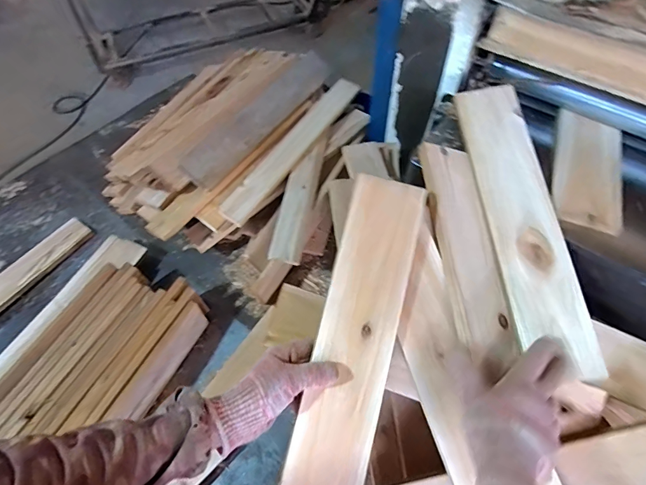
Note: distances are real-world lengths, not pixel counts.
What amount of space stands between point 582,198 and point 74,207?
40.33 inches

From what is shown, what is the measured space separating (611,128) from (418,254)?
426 mm

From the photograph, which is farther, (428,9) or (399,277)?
(428,9)

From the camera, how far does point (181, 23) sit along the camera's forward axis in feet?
7.15

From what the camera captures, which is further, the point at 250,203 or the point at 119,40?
the point at 119,40

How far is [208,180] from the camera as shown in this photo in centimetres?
76.1

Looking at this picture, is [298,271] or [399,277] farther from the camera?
[298,271]

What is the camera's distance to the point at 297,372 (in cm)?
41.7

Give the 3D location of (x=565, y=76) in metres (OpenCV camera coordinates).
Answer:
(0.356, -0.243, 0.559)

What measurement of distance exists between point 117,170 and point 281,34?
1.84 m

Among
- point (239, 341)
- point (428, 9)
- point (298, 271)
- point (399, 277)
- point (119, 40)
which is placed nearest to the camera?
point (399, 277)

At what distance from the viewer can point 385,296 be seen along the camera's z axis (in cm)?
45.8

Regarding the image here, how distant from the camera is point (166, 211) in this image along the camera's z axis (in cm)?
74.2

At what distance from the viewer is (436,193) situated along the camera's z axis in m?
0.52

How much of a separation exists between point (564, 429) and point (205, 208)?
26.44 inches

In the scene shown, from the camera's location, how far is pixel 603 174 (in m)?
0.56

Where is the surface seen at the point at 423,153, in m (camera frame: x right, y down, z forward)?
(0.139, -0.124, 0.527)

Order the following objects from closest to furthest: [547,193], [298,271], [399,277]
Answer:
[399,277] < [547,193] < [298,271]

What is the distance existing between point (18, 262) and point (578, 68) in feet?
3.55

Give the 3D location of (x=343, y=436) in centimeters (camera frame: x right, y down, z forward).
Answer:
(2.3, 21.9, 42.9)

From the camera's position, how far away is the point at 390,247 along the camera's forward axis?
468mm

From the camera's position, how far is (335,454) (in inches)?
16.73

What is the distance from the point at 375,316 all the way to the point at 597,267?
32.4 centimetres
